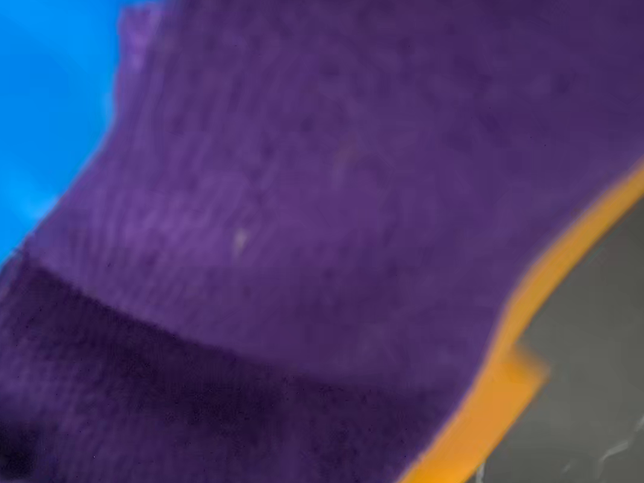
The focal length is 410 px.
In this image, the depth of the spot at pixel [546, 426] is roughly 7 in.
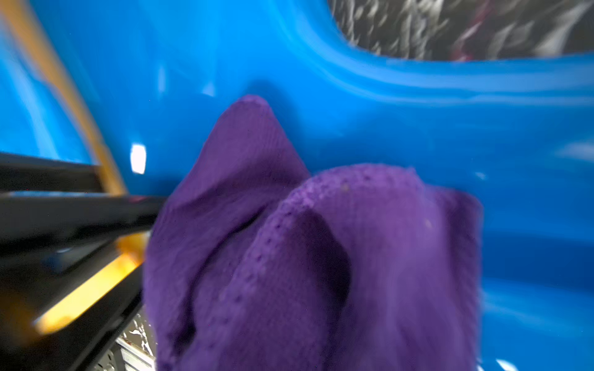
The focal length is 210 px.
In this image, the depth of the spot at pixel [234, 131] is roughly 3 in.
